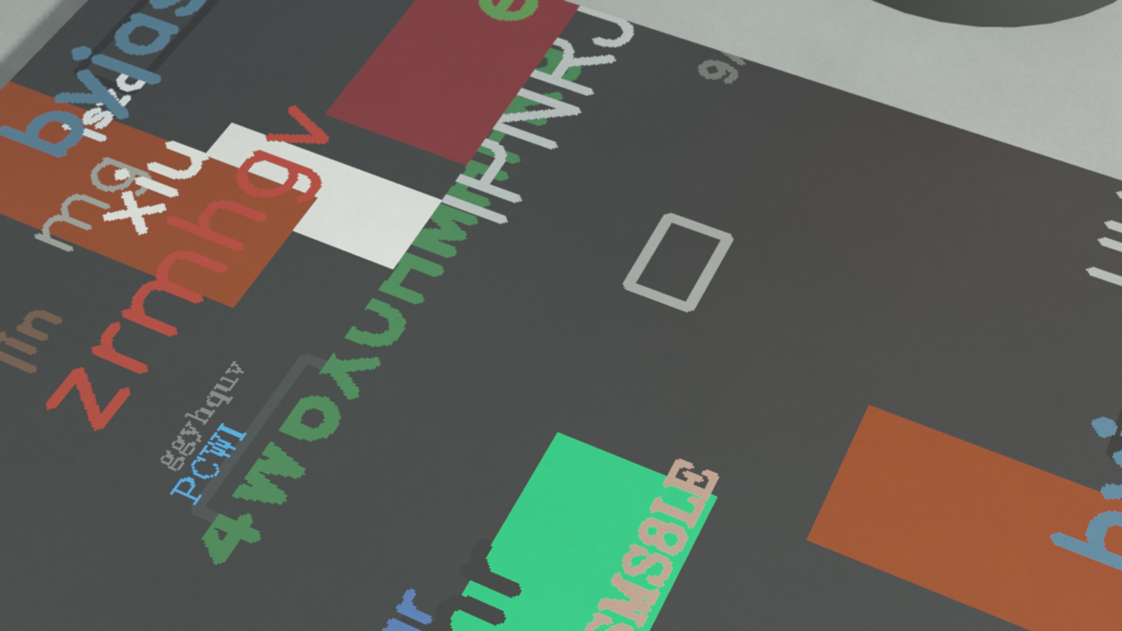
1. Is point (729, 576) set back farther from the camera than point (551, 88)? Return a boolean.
false
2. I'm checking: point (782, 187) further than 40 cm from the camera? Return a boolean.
false
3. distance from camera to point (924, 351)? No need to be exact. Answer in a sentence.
The camera is 25 cm from point (924, 351).
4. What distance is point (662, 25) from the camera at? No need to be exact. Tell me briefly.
Close to 30 cm.
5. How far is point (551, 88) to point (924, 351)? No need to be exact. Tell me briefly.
roughly 8 cm
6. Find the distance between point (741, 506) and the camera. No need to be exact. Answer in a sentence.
It's 23 cm away.
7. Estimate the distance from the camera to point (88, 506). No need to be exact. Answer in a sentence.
That's 23 cm.
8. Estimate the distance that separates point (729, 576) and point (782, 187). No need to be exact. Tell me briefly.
Looks like 7 cm.
